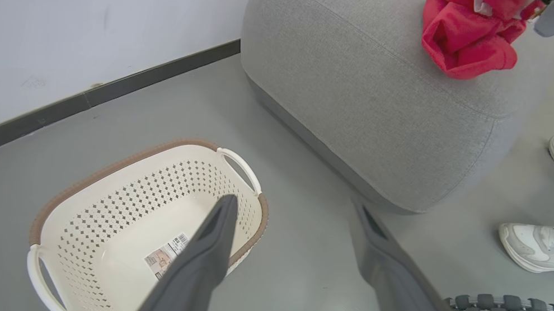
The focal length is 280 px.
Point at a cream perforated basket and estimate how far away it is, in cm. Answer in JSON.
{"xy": [144, 201], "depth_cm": 50.7}
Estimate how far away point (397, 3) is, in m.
0.44
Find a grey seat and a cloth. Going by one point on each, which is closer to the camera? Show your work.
Grey seat: at (413, 130), depth ≈ 41.8 cm
Cloth: at (468, 38), depth ≈ 34.3 cm
Compare the depths: 34.3 < 41.8
Answer: cloth
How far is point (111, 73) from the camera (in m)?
0.66
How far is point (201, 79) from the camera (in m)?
0.80
